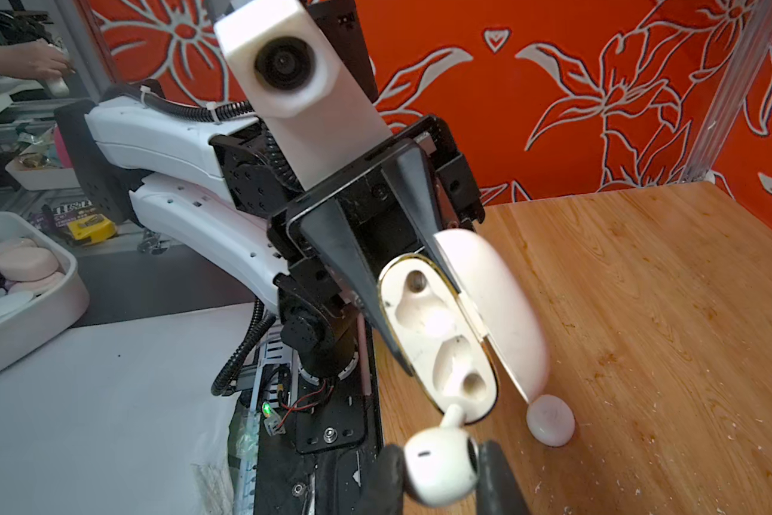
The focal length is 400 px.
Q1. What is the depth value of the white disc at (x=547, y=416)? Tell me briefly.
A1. It's 0.421 meters away.

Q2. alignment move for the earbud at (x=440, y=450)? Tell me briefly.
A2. Shift it 0.001 meters right and 0.009 meters up.

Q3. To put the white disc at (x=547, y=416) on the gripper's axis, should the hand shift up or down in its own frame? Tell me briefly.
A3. Move down.

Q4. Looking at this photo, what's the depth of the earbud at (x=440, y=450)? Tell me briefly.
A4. The earbud at (x=440, y=450) sits about 0.087 meters away.

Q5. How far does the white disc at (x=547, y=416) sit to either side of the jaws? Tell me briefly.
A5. Around 0.115 meters right.

